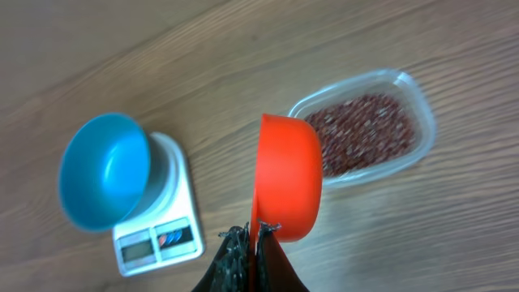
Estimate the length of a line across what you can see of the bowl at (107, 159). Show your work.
Physical size ≈ 16.6 cm
Edges: (78, 225), (131, 119)
Size in the image = √((131 - 78)² + (225 - 119)²) = 119 px
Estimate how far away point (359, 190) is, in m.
0.355
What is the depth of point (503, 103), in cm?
32.5
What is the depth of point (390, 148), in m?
0.313
